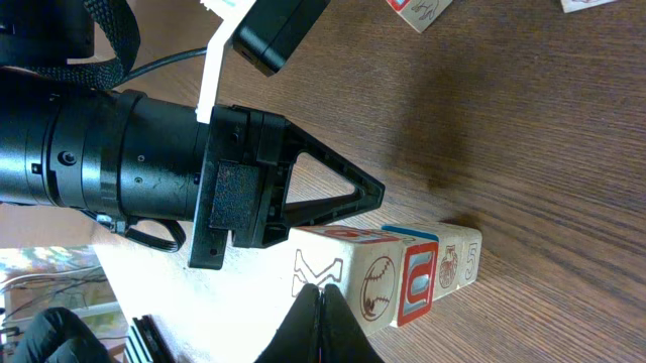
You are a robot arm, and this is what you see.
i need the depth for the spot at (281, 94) 312 mm
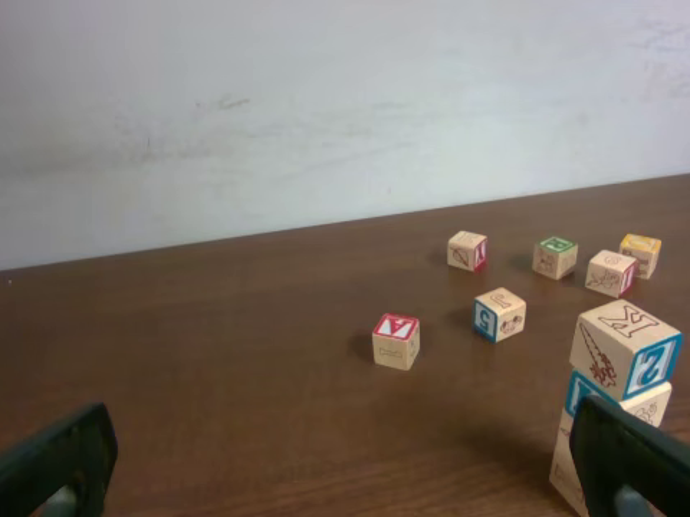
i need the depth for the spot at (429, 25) 543 mm
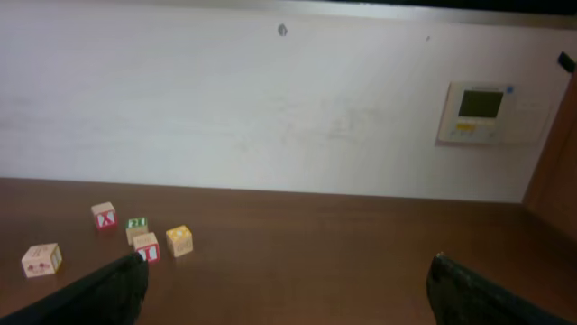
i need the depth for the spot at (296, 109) 608 mm
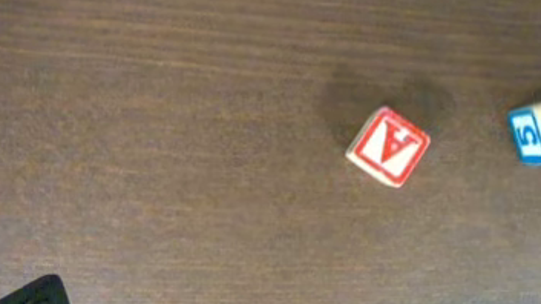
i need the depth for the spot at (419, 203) 275 mm
